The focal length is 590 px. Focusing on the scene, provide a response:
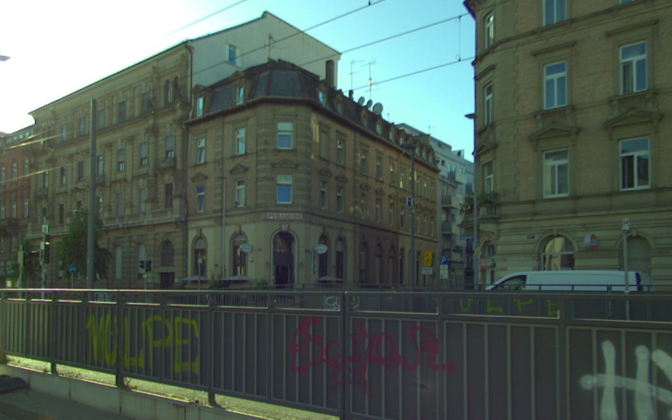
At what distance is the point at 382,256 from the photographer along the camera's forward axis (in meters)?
49.6

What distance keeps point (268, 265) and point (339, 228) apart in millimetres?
7355

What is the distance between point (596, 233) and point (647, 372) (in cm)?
2507

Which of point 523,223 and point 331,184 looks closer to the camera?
point 523,223

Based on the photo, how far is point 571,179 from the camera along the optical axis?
27208 millimetres

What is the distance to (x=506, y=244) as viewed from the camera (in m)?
28.4

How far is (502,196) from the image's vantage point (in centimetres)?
2890

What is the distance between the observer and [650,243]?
2527 centimetres

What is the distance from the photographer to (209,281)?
40.2 m

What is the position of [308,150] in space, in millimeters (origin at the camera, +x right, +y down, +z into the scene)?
(-1935, -3770, 39306)

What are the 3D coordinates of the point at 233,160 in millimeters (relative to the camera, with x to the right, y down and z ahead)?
(-6965, -3265, 39880)

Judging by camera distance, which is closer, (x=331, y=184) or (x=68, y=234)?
(x=331, y=184)

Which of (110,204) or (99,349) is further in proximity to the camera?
(110,204)

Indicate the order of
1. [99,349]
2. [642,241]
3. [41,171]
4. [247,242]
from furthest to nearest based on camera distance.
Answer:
[41,171]
[247,242]
[642,241]
[99,349]

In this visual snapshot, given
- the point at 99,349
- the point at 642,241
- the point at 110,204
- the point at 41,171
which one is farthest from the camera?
the point at 41,171

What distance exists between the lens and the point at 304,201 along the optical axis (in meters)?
38.4

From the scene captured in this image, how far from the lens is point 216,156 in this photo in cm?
4098

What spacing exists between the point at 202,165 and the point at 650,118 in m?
27.1

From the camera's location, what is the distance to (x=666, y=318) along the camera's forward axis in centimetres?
1297

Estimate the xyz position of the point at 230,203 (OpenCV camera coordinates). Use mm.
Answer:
(-7216, -440, 39911)

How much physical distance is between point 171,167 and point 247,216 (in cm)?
935

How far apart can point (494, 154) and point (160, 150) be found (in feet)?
86.9

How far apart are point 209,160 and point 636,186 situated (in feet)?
84.2
